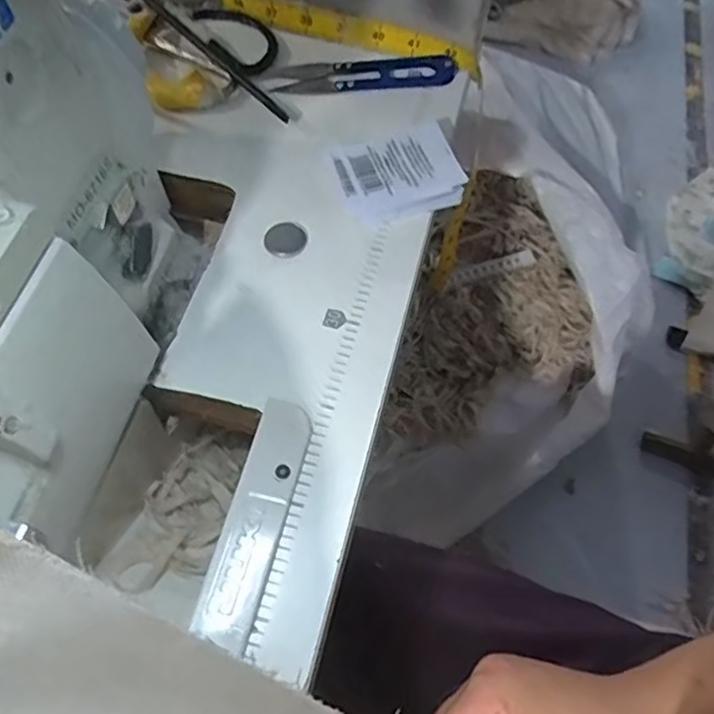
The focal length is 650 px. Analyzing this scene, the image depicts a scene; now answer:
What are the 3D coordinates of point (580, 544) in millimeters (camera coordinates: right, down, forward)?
(357, 300, 1035)

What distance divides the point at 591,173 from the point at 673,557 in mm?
624

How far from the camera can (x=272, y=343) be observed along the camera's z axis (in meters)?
0.329

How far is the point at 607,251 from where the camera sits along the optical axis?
2.092ft

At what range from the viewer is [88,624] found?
0.193m

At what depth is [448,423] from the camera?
0.759m

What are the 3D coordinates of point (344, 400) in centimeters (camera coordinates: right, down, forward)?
(-0.6, 2.1, 31.3)

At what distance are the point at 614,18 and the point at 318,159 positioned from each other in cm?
158.3

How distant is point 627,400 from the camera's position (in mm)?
1181

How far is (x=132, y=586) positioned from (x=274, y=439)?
9.5 cm

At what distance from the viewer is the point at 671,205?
137.2 cm

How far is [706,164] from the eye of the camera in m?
1.499

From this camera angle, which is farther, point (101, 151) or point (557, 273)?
point (557, 273)

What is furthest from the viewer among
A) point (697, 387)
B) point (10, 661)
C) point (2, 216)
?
point (697, 387)

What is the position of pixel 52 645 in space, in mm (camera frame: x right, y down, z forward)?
(-88, 83, 186)

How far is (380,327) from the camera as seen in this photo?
0.335 metres

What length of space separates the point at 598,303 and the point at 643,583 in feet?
1.898

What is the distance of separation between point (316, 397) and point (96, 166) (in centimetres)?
14.3

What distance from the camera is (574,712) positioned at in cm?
29.6

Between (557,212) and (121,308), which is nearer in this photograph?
(121,308)

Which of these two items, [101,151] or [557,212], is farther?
[557,212]

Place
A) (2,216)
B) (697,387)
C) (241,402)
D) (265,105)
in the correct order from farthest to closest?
1. (697,387)
2. (265,105)
3. (241,402)
4. (2,216)

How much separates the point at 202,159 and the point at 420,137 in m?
0.132
